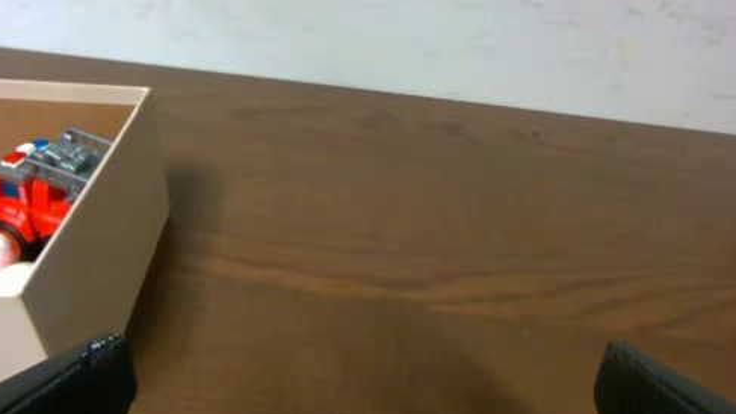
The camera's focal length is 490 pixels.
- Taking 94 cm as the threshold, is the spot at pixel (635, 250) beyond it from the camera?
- no
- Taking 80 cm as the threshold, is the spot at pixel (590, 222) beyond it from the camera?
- no
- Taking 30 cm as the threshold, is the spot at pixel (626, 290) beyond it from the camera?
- yes
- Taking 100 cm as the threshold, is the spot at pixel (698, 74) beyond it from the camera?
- no
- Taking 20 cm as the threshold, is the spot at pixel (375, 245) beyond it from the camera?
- yes
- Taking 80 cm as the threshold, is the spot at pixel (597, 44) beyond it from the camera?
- no
